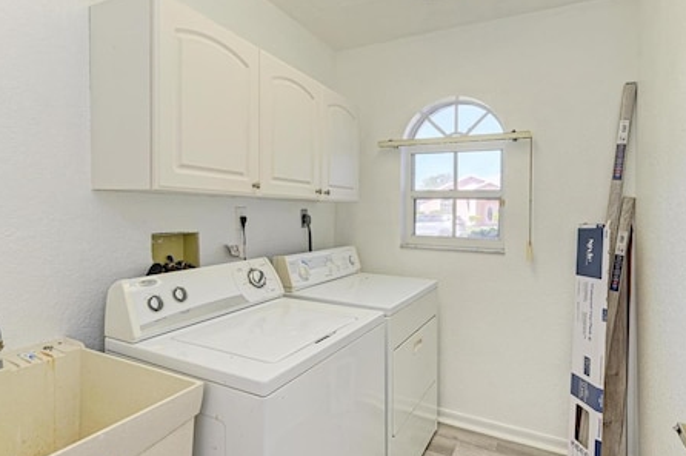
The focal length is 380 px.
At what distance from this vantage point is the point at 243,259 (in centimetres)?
204

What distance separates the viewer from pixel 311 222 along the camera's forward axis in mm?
2639

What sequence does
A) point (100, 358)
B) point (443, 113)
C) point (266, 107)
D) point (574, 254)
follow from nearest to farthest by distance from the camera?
point (100, 358) < point (266, 107) < point (574, 254) < point (443, 113)

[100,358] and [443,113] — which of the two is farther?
[443,113]

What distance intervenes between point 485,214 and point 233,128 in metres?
1.66

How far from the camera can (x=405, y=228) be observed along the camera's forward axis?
105 inches

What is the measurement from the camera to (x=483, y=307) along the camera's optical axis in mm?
2386

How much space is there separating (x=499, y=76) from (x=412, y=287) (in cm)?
141

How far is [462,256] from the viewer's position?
244cm

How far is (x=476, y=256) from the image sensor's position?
2.41m

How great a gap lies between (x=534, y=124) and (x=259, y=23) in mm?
1716

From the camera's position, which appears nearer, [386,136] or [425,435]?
[425,435]

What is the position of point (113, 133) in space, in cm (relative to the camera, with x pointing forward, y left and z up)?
(137, 80, 34)

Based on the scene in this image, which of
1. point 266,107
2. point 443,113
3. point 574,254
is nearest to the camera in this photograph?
point 266,107

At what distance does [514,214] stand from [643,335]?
875 millimetres

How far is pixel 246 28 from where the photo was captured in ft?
6.73

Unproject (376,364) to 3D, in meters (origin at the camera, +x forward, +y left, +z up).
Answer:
(1.60, -0.14, -0.56)

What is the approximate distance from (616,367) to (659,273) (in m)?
0.63

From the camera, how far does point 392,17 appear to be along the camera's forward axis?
230 cm

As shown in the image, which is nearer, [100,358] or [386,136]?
[100,358]

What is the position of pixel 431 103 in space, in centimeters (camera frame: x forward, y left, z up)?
(251, -61, 85)

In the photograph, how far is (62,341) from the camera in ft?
4.42

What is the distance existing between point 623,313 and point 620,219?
18.8 inches
